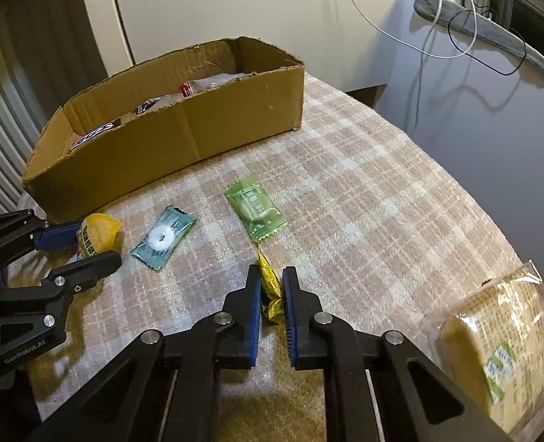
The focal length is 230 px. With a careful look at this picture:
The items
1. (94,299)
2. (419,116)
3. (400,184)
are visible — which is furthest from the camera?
(419,116)

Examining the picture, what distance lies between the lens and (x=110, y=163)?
0.441 ft

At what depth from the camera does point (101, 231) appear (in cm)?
12.7

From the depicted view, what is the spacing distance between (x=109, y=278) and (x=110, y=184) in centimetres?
7.3

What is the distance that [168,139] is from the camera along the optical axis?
14.7 centimetres

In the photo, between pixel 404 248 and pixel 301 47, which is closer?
pixel 404 248

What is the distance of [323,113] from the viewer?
21.8 cm

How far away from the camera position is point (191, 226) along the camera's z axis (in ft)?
0.490

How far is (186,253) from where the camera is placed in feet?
0.457

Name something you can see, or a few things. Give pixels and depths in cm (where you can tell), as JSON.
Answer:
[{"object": "teal mint wrapper", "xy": [163, 238], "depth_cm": 14.0}, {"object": "clear-wrapped biscuit pack", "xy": [495, 350]}, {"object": "yellow candy packet", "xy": [269, 291], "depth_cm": 11.2}, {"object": "green candy wrapper", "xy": [256, 208], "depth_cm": 15.0}]

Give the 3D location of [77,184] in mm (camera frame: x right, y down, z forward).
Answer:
(-146, -26, 128)

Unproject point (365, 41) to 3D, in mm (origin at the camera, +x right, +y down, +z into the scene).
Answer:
(222, -417, 394)

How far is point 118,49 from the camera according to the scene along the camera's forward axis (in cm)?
19.5

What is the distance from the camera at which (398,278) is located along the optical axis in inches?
4.88

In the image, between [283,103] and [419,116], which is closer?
[283,103]

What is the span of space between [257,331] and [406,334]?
90mm

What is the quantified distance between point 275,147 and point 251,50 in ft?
0.489

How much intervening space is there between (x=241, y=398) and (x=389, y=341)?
7.9 cm
